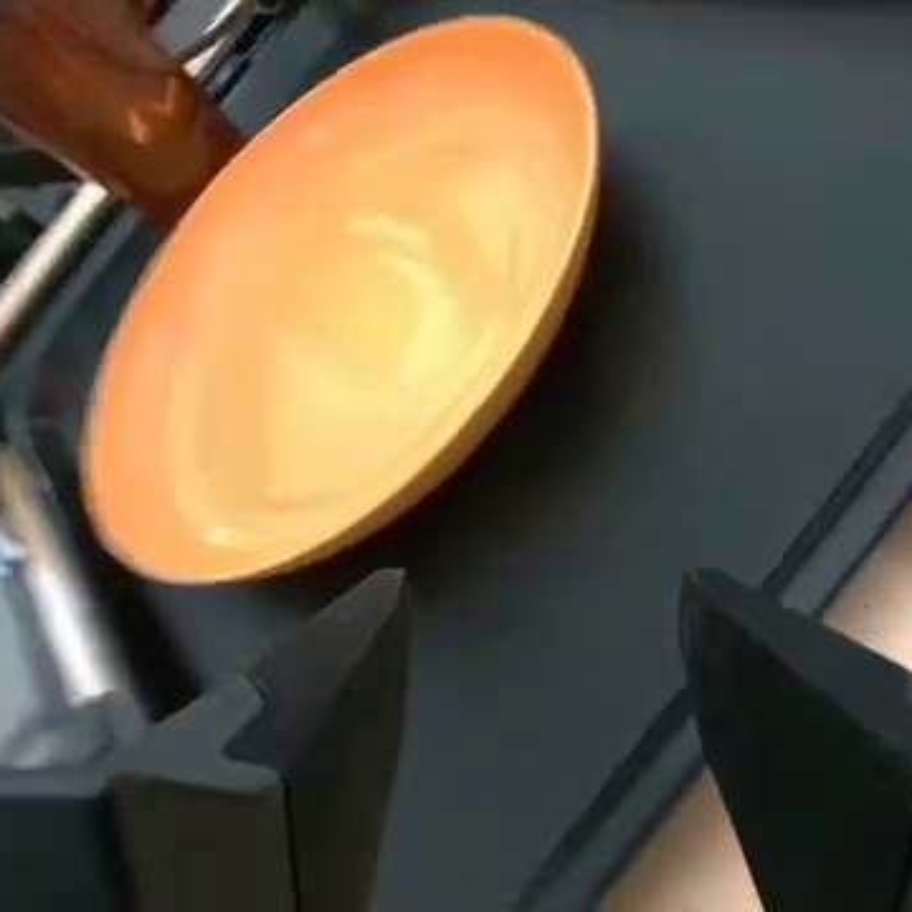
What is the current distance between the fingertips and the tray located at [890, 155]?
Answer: 20.2 centimeters away.
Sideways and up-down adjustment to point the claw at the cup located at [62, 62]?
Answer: 18.6 centimeters to the left and 9.3 centimeters up.
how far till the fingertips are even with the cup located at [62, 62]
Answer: 30.2 centimeters or so.
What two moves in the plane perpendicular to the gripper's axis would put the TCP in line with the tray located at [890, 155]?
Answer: Go 11.3 centimeters to the right and 5.5 centimeters up.
